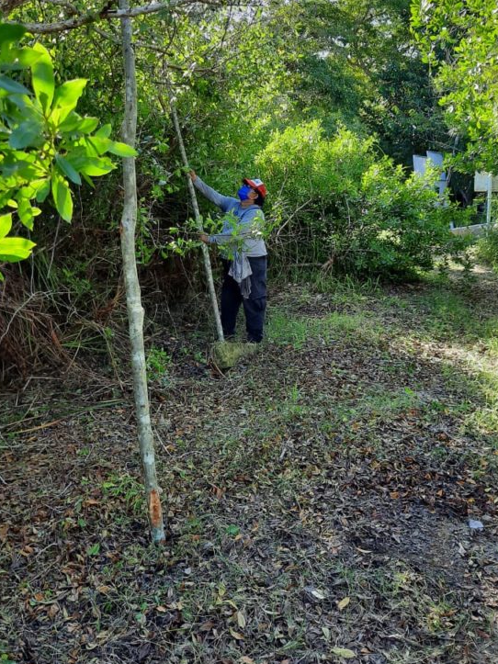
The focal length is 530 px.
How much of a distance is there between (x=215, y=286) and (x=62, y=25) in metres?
3.53

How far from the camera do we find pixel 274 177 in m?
7.20

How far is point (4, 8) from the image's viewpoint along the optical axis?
2096 mm

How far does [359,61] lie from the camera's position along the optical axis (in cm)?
1927

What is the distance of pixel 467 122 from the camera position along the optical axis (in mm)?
6589

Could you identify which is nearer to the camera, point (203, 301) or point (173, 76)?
point (173, 76)

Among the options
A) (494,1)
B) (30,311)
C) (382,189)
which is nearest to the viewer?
(30,311)

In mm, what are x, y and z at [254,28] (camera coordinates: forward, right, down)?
(4201, 43, -2564)

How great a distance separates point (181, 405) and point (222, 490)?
3.44 ft

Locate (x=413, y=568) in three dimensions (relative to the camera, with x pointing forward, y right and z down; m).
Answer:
(2.53, 0.76, 1.08)

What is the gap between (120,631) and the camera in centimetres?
224

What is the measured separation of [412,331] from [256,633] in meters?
3.97

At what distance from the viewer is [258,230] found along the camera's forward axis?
451cm

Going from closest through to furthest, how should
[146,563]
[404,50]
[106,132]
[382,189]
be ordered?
[106,132], [146,563], [382,189], [404,50]

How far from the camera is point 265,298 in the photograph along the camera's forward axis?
4983 millimetres

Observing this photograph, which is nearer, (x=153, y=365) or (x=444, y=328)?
(x=153, y=365)

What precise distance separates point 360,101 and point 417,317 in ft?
49.5

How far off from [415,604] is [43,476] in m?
2.02

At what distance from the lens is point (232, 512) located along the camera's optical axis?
9.52ft

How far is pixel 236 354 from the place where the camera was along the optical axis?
466 centimetres

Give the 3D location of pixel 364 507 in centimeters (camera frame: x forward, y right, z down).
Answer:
(294, 63, 94)

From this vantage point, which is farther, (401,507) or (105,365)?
(105,365)

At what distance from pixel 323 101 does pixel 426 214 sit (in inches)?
472
